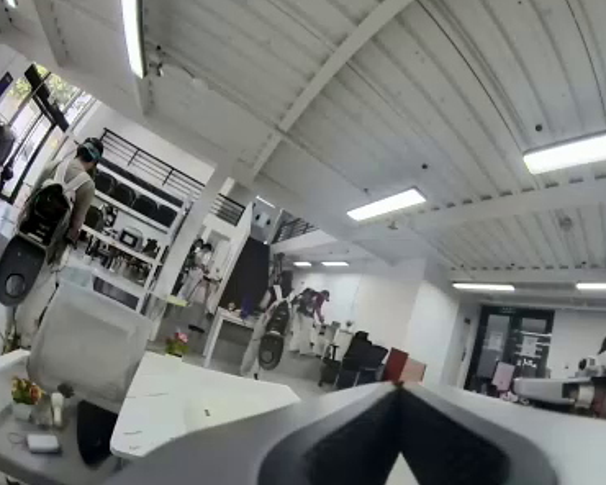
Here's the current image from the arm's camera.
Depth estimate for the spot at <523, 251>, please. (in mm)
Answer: about 2619 mm
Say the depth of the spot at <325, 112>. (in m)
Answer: about 2.337 m
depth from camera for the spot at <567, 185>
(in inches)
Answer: about 54.3 in
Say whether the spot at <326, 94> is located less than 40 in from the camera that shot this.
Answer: no
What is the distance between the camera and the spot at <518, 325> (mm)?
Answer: about 3420 mm
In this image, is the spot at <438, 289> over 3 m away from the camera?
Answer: yes
